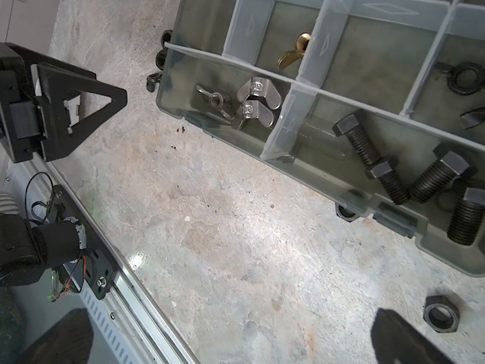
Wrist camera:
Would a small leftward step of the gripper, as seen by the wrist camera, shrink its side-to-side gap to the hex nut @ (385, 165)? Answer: no
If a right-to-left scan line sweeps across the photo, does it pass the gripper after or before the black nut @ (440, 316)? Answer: after
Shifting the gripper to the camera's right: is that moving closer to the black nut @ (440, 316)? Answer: yes
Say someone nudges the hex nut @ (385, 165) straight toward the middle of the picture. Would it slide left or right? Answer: left
